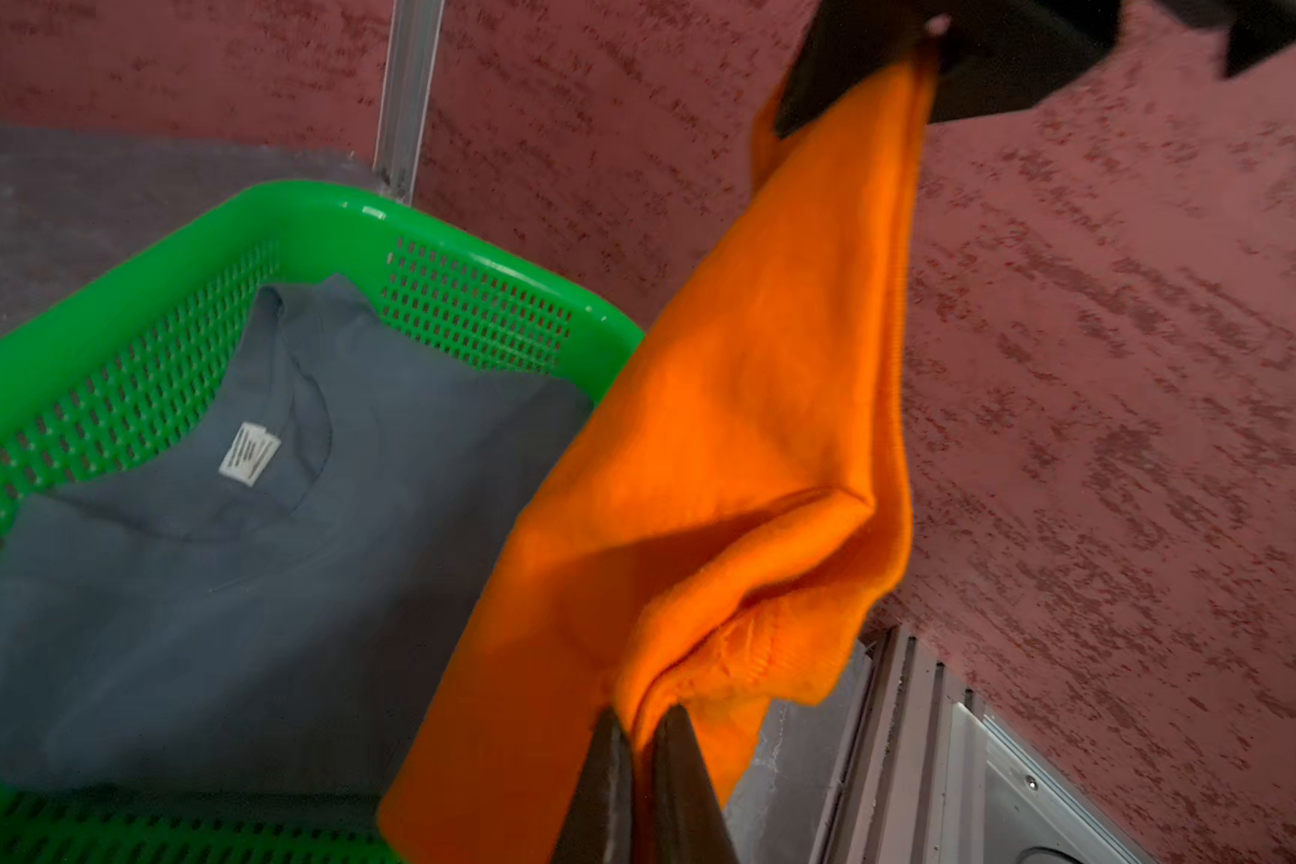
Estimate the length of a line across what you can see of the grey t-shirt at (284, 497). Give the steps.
Real size ≈ 26.3 cm
Opposite edges: (128, 787), (378, 323)
Size in the image = √((378 - 128)² + (787 - 323)²) = 527 px
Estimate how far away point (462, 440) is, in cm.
33.1
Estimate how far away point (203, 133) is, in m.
0.472
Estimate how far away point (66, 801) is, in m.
0.173
